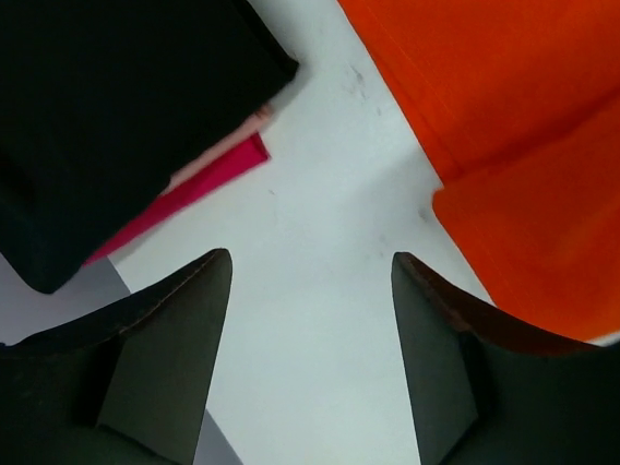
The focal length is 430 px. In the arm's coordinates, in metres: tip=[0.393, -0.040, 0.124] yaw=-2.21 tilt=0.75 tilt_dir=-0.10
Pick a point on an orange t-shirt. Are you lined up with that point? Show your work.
Orange t-shirt: pixel (525, 56)
Going straight down, the gripper lands at: (400, 194)
Error right in the image: about 0.058 m
Error up in the image: about 0.073 m
Image right, in the arm's axes = (cos(yaw), sin(yaw)) = (cos(-2.21), sin(-2.21)) = (-0.597, -0.803)
Image up, in the arm's axes = (-sin(yaw), cos(yaw)) = (0.803, -0.597)
Move = error right * image right + error up * image up = 0.058 * (-0.597, -0.803) + 0.073 * (0.803, -0.597) = (0.024, -0.090) m
Goal = tip + move = (0.393, -0.040) + (0.024, -0.090) = (0.417, -0.130) m
Length of the move = sqrt(0.024^2 + (-0.090)^2) = 0.093 m
Lined up (within 0.02 m)? 0.093 >= 0.02, so no
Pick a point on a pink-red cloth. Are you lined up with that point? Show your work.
Pink-red cloth: pixel (249, 154)
Going straight down, the gripper lands at: (400, 194)
Error right in the image: about -0.097 m
Error up in the image: about 0.019 m
Image right, in the arm's axes = (cos(yaw), sin(yaw)) = (cos(-2.21), sin(-2.21)) = (-0.597, -0.803)
Image up, in the arm's axes = (-sin(yaw), cos(yaw)) = (0.803, -0.597)
Move = error right * image right + error up * image up = -0.097 * (-0.597, -0.803) + 0.019 * (0.803, -0.597) = (0.073, 0.067) m
Goal = tip + move = (0.393, -0.040) + (0.073, 0.067) = (0.466, 0.027) m
Length of the move = sqrt(0.073^2 + 0.067^2) = 0.099 m
Lined up (within 0.02 m)? 0.099 >= 0.02, so no
